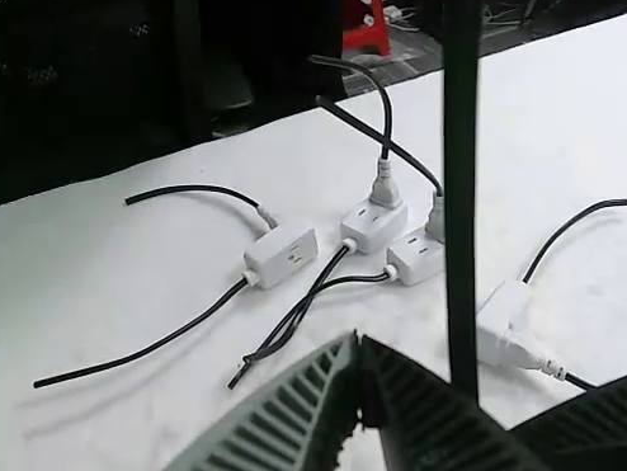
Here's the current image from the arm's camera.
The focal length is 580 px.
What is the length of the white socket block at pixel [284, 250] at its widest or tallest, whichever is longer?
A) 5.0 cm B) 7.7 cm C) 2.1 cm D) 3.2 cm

A) 5.0 cm

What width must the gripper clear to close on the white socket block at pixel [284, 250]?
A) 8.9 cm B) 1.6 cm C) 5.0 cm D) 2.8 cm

D) 2.8 cm

